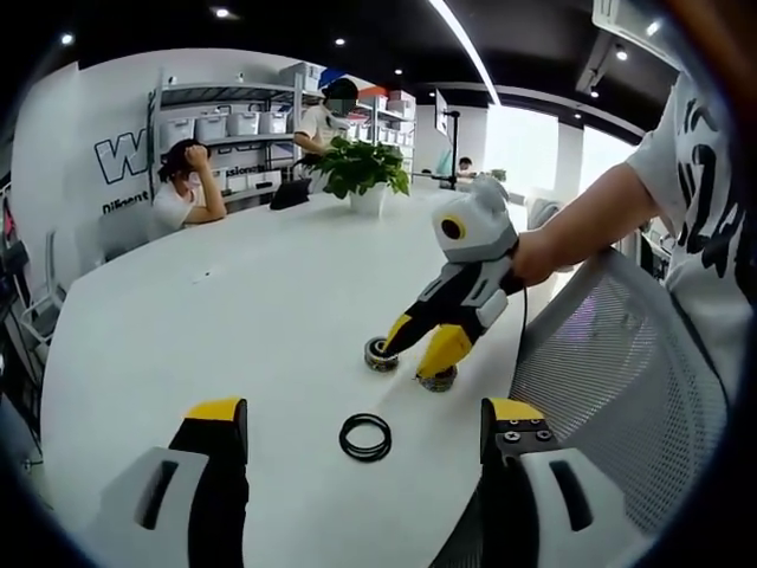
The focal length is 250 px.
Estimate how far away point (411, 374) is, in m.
0.274
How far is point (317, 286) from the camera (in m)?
0.441
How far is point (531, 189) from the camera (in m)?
4.145
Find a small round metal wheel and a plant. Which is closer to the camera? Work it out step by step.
Small round metal wheel: pixel (380, 363), depth ≈ 27.4 cm
Plant: pixel (356, 166), depth ≈ 80.5 cm
Comparison: 27.4 < 80.5
Closer: small round metal wheel
